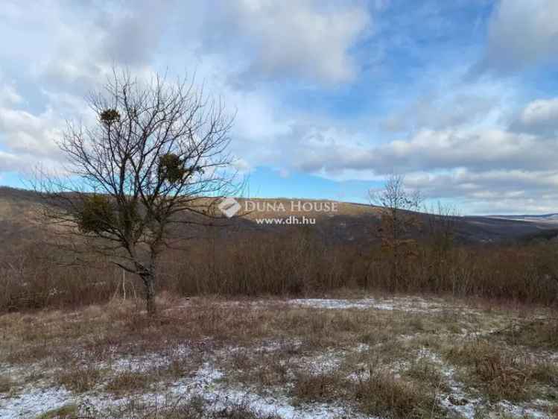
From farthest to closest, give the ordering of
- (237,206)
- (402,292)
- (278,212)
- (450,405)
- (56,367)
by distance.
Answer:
(278,212) > (402,292) > (237,206) > (56,367) > (450,405)

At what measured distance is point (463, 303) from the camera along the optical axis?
485 inches

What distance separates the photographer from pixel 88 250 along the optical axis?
798 centimetres

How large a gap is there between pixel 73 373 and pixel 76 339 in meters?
2.45

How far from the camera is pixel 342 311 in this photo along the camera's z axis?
31.7 ft

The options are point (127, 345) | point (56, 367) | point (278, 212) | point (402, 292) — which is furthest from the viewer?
point (278, 212)

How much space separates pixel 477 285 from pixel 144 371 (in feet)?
46.8

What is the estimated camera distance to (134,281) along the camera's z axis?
590 inches

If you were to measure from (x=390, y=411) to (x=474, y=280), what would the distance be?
13.4 metres

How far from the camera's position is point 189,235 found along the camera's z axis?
975 centimetres

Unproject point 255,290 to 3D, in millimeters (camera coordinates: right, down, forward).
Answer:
(-911, 3195, 15242)

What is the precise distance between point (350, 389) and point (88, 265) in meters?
6.80

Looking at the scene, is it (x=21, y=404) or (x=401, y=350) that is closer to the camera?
(x=21, y=404)

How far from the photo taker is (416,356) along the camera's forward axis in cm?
574

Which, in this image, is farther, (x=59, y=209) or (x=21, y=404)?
(x=59, y=209)

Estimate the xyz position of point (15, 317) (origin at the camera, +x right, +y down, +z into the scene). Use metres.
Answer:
(-7.12, 2.93, 10.43)

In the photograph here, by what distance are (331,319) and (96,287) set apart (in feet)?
30.9

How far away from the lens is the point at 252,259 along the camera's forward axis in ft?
50.8

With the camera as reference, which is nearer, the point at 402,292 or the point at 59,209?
the point at 59,209

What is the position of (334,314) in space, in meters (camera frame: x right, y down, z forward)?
(1.31, 2.48, 9.14)

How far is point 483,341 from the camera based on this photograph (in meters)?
6.52

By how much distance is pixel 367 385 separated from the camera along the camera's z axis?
433 centimetres

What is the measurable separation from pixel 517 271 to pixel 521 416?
1347 centimetres
